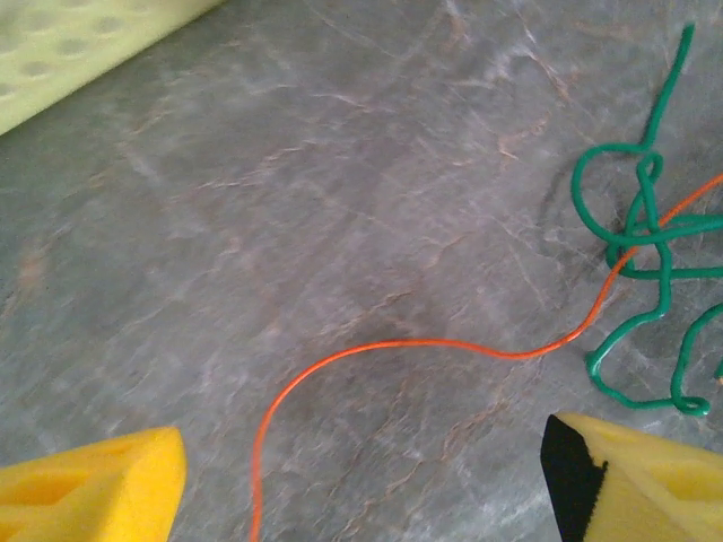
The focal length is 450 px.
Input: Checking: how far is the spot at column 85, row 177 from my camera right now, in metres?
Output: 0.177
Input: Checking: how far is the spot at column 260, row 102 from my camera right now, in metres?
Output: 0.173
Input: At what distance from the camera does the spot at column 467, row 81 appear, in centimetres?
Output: 16.8
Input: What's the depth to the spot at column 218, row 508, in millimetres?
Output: 168
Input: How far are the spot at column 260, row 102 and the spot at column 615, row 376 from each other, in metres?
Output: 0.169
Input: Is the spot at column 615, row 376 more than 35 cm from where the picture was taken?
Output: No.
